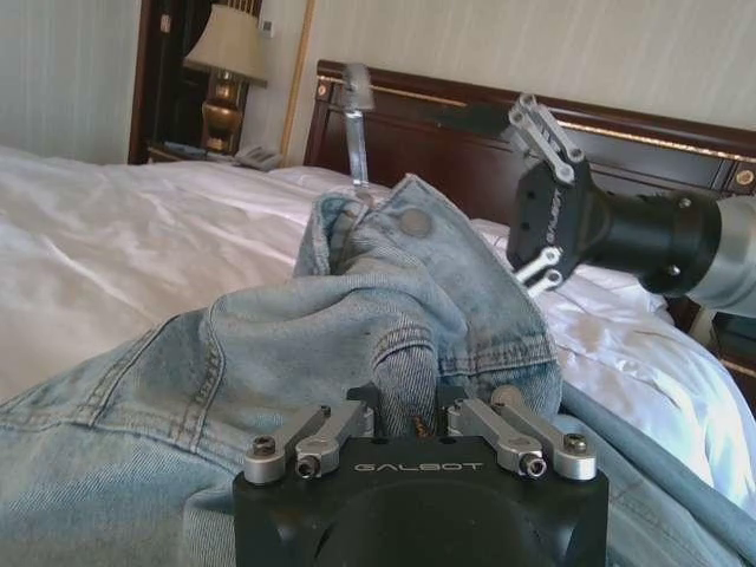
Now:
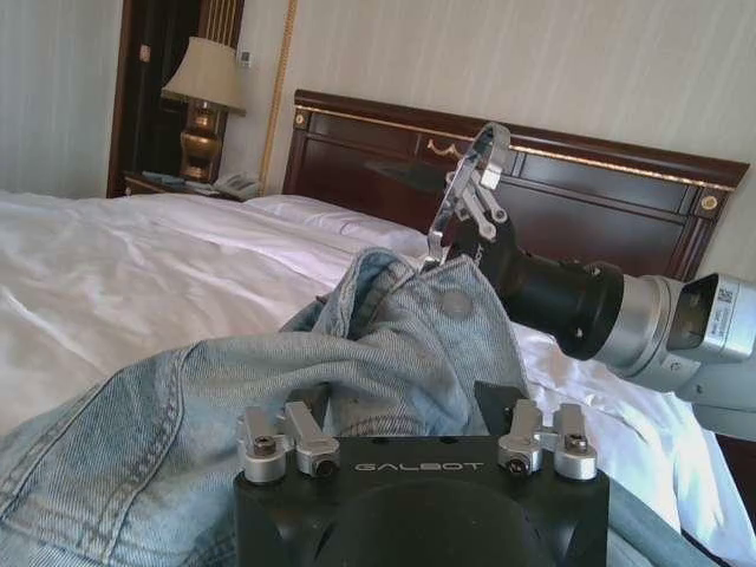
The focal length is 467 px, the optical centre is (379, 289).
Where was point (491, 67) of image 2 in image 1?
[521, 37]
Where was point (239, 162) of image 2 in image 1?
[259, 134]
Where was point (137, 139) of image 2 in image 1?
[157, 112]
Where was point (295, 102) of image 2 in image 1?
[318, 72]
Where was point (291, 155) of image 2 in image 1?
[312, 127]
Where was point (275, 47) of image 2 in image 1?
[298, 16]
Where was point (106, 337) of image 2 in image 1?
[146, 286]
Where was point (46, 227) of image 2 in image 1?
[78, 187]
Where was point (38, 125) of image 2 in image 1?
[61, 95]
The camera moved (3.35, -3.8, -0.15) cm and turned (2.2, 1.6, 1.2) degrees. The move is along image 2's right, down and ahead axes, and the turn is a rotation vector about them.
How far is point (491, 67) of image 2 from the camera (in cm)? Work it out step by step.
Match in image 1: (521, 37)
Lens distortion: small
Without the rotation = (521, 37) rotated by (-2.2, -1.6, -1.2) degrees = (499, 59)
Disparity in x = 499 - 491 = 8 px, too small to triangulate
Estimated depth: about 196.8 cm
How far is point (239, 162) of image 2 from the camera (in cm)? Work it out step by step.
Match in image 1: (259, 134)
Lens distortion: small
Without the rotation = (259, 134) rotated by (-2.2, -1.6, -1.2) degrees = (243, 155)
Disparity in y = 155 - 162 = -7 px, too small to triangulate
Estimated depth: about 283.2 cm
